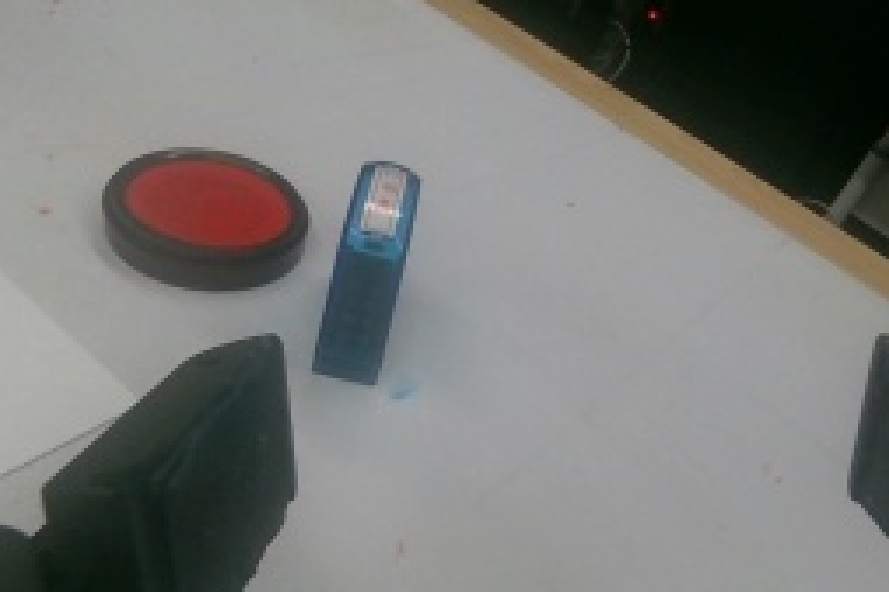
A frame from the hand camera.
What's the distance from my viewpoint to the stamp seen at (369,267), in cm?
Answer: 21.9cm.
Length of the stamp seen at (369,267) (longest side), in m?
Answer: 0.069m.
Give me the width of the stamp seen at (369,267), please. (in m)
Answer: 0.020m.
